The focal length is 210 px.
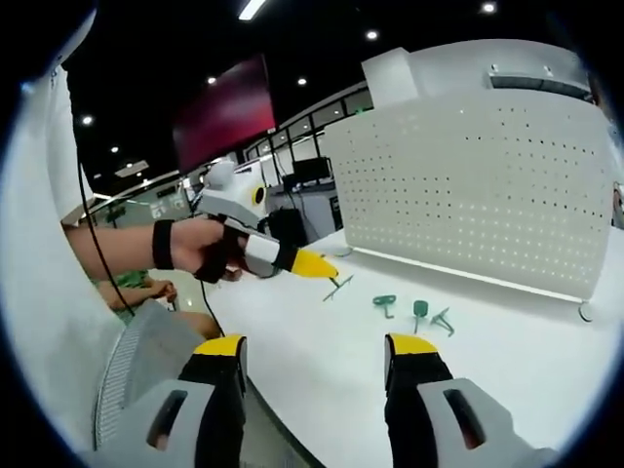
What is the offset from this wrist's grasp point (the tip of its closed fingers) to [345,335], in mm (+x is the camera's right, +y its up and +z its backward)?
(38, -99, -182)

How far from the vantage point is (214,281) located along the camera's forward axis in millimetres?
235

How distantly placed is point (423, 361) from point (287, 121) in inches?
222.32

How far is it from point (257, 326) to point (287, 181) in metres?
2.773

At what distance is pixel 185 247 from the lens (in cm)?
20.8

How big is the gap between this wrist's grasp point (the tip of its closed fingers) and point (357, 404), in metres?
0.161

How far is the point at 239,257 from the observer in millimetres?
223

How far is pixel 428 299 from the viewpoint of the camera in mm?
333

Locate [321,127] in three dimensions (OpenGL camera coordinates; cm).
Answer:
(13.3, 256.2, -412.8)

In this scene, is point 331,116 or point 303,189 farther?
point 331,116

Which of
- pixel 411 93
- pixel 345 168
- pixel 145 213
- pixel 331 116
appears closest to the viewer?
pixel 345 168

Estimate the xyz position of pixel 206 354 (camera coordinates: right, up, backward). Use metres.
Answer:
(-0.051, -0.053, -0.077)

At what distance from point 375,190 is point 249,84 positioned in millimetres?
594

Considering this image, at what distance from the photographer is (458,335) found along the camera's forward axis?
9.22 inches

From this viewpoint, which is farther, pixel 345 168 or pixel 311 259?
pixel 345 168

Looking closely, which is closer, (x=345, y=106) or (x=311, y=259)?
(x=311, y=259)

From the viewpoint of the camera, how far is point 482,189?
27.4 cm

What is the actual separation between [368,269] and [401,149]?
0.956ft

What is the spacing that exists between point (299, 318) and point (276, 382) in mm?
147

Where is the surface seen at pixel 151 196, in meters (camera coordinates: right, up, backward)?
(-4.504, 1.236, -4.258)

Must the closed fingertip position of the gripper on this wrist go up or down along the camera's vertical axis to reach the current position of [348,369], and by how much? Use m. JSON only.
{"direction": "down", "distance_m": 0.123}

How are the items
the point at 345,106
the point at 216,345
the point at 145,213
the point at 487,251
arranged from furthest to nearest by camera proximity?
the point at 145,213
the point at 345,106
the point at 487,251
the point at 216,345

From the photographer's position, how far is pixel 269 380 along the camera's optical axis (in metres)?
0.247

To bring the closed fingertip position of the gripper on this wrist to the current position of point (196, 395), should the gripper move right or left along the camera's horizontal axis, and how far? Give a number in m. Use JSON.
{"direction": "left", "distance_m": 0.052}

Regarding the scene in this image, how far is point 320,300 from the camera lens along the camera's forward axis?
1.374ft

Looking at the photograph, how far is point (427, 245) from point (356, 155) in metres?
0.275

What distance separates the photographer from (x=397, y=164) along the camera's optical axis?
1.310 feet
